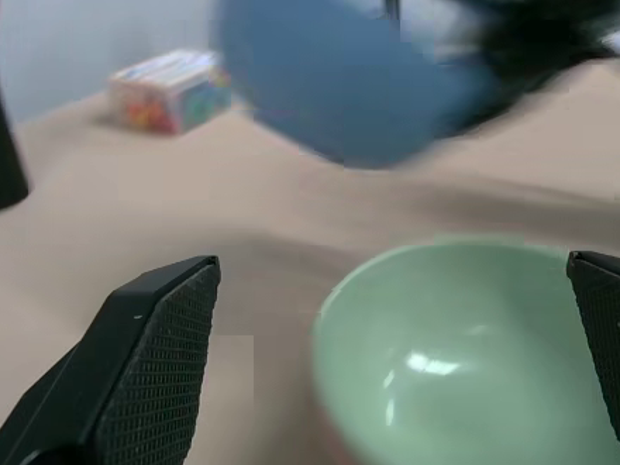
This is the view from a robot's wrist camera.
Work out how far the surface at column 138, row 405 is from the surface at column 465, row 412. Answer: 0.20 m
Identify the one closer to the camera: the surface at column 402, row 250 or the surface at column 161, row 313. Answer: the surface at column 161, row 313
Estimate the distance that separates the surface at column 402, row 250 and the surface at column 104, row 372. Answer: 0.21 m
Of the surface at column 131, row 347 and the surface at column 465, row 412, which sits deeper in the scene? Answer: the surface at column 465, row 412
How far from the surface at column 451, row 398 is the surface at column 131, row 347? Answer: 0.21 m
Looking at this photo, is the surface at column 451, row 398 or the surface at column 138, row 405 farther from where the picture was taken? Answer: the surface at column 451, row 398
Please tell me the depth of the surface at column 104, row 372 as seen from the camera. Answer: 0.06 m
